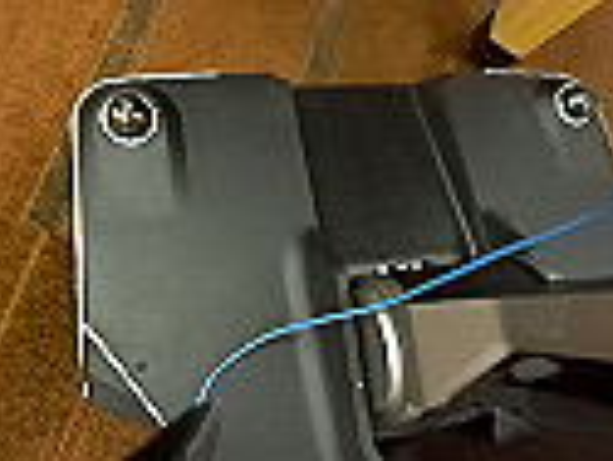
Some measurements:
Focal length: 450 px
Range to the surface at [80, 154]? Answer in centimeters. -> The surface at [80, 154] sits about 40.0 centimeters away.
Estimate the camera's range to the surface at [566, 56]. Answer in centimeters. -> Roughly 104.0 centimeters.
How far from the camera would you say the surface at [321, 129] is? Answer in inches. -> About 20.6 inches.
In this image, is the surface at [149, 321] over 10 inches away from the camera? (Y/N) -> Y
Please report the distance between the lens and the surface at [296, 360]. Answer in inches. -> Roughly 15.3 inches.
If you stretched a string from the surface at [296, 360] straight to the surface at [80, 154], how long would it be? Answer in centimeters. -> The distance is about 27.1 centimeters.
